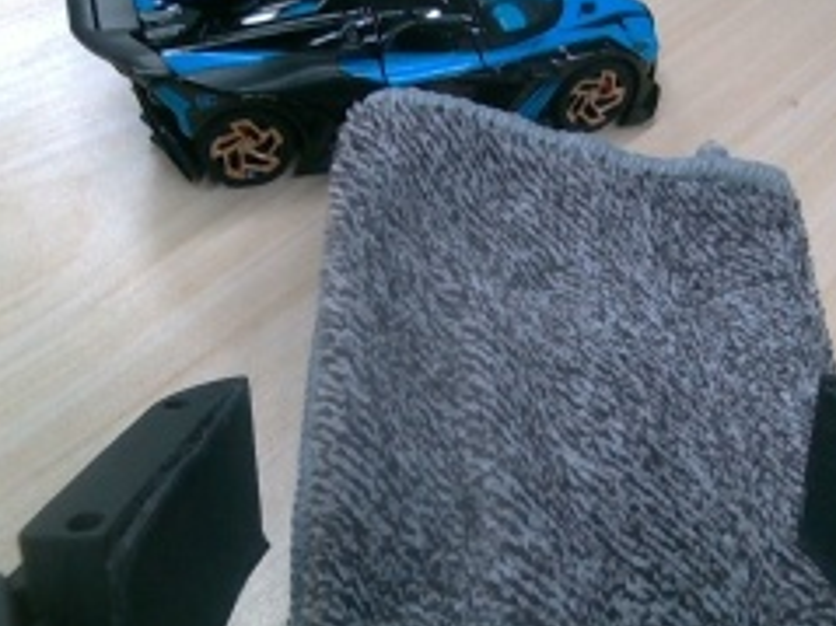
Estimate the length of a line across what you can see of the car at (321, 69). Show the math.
Physical size ≈ 13.2 cm
Opposite edges: (117, 69), (655, 69)
Size in the image = 655 - 117 = 538 px
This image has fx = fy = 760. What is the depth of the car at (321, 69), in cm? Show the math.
Depth = focal length · physical size / size in the image = 760 · 13.2 / 538 = 18.6 cm
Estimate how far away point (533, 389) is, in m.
0.130
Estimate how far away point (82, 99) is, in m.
0.197
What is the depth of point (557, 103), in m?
0.195
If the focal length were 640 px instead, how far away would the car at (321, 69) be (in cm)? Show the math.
Depth = focal length · physical size / size in the image = 640 · 13.2 / 538 = 15.7 cm
